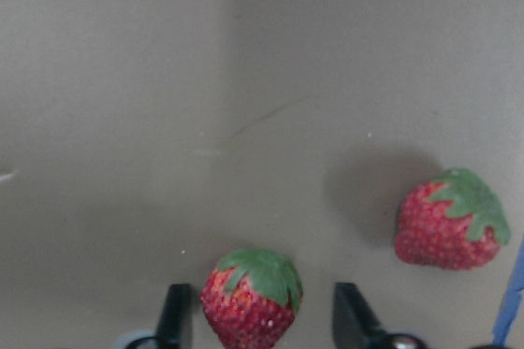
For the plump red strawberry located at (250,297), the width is 0.034 metres.
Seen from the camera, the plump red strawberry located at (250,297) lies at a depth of 0.128 metres.
